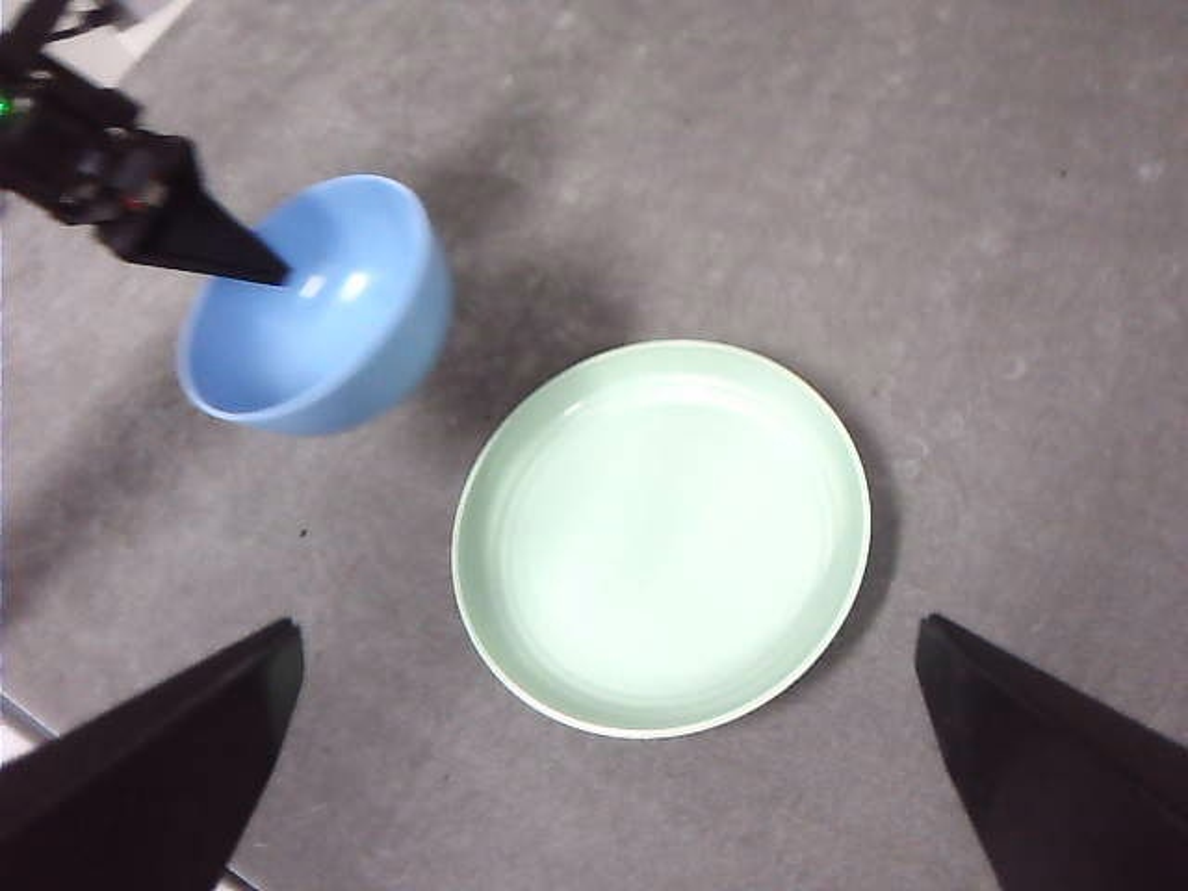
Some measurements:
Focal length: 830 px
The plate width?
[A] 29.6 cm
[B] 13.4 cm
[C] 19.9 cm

[C]

